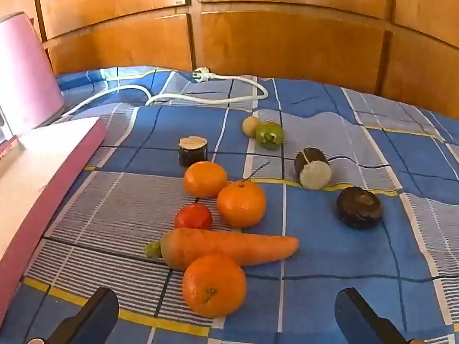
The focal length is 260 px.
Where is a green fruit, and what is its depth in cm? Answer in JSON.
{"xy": [268, 134], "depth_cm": 28.5}
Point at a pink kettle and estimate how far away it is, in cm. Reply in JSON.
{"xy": [18, 80], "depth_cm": 30.2}
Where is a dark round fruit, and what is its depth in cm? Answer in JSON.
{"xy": [359, 208], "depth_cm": 20.1}
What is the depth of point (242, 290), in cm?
14.6
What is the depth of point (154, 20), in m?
0.413
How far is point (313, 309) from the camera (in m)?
0.156
